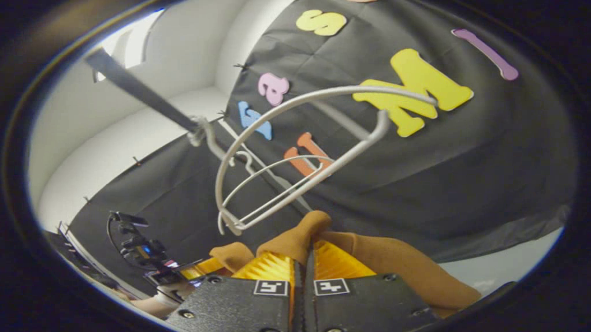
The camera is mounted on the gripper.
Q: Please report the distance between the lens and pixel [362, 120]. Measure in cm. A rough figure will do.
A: 65 centimetres
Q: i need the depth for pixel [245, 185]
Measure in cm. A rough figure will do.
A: 114 centimetres
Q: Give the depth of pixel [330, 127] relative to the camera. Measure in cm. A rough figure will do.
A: 79 centimetres
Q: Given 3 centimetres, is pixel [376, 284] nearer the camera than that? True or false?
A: false
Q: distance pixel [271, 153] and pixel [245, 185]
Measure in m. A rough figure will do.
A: 0.31 metres
